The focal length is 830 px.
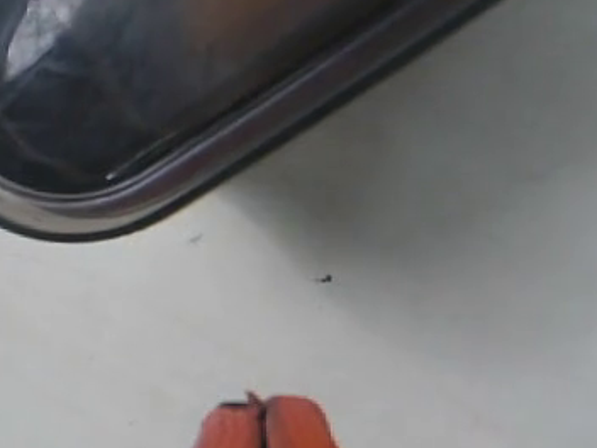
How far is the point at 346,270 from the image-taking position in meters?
0.23

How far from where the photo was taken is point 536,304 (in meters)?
0.22

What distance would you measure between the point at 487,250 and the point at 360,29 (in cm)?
9.0

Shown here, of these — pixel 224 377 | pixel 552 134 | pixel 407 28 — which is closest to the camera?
pixel 407 28

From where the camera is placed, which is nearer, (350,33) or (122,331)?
(350,33)

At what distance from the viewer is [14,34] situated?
0.16 metres

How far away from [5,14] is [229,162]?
53mm

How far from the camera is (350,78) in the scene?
0.486 feet

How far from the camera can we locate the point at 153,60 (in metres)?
0.16

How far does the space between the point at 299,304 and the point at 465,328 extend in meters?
0.04

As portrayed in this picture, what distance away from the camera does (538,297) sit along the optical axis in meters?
0.22

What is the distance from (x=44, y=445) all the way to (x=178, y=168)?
0.467 ft

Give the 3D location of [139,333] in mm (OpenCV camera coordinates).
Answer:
(-47, 33, 247)

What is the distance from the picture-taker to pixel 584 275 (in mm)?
213

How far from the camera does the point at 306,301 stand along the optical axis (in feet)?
0.76

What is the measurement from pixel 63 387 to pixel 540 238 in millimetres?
147

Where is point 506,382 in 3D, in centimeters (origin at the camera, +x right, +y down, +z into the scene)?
(5.4, 4.2, 22.1)

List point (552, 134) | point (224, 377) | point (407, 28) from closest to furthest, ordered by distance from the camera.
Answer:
point (407, 28)
point (552, 134)
point (224, 377)

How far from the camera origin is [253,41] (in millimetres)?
152

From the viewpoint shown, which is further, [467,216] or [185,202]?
[467,216]

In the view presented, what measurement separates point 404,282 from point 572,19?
0.08 meters

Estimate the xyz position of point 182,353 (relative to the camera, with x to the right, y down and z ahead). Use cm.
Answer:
(-3.4, 3.8, 24.4)
